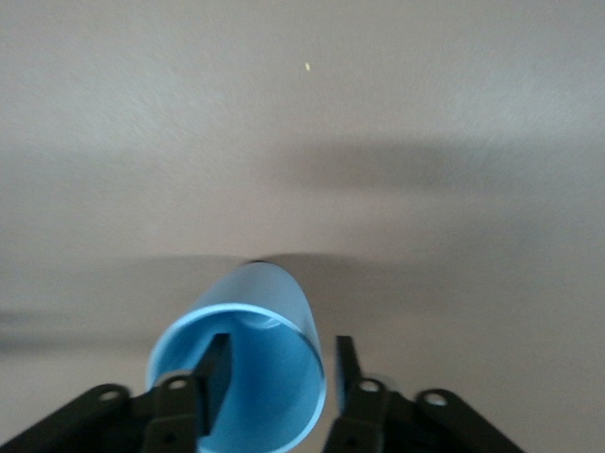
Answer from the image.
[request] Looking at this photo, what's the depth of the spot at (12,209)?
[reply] 238 millimetres
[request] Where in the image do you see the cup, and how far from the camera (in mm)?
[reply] (248,373), 216 millimetres
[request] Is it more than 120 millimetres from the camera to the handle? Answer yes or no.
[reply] I can't spot any handle.
